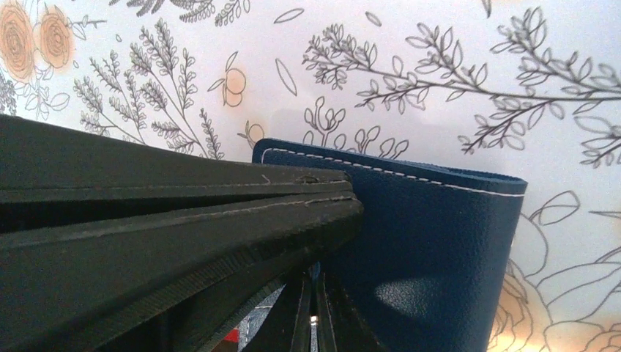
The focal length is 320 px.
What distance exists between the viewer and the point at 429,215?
0.08m

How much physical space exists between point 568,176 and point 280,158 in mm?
74

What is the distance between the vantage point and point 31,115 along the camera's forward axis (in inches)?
7.33

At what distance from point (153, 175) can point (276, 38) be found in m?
0.07

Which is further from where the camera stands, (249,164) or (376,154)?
(376,154)

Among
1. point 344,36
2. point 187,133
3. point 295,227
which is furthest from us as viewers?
point 187,133

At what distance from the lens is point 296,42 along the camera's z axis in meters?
0.10

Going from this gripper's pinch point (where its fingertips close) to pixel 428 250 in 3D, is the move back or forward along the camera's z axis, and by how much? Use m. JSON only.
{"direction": "back", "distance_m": 0.017}

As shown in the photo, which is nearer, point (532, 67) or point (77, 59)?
point (532, 67)

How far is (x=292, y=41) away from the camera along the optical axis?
101 millimetres

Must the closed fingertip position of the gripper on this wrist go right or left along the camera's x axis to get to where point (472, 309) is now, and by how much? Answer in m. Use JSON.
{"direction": "right", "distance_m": 0.038}

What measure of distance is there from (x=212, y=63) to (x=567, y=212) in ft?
0.39

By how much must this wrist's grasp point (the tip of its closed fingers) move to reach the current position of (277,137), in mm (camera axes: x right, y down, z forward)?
(-14, -48, 15)

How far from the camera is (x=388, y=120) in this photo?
0.302 feet

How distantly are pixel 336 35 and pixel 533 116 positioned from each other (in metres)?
0.06

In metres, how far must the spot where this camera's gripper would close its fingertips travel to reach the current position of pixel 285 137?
0.05

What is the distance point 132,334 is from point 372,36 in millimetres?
98

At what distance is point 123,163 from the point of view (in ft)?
0.20

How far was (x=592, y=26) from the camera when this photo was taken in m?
0.07

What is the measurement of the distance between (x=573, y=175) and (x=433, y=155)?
0.105ft

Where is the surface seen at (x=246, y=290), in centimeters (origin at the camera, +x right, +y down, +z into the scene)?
(-1.7, 2.8, 8.0)

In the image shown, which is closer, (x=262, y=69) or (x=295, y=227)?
(x=295, y=227)

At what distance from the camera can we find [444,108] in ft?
0.28

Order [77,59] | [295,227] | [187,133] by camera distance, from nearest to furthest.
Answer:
[295,227] < [187,133] < [77,59]

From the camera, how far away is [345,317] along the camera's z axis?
6.5 centimetres

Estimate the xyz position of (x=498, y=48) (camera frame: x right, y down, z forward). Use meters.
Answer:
(0.046, -0.032, 0.077)

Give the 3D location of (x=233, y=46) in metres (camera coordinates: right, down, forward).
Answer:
(-0.028, -0.047, 0.111)
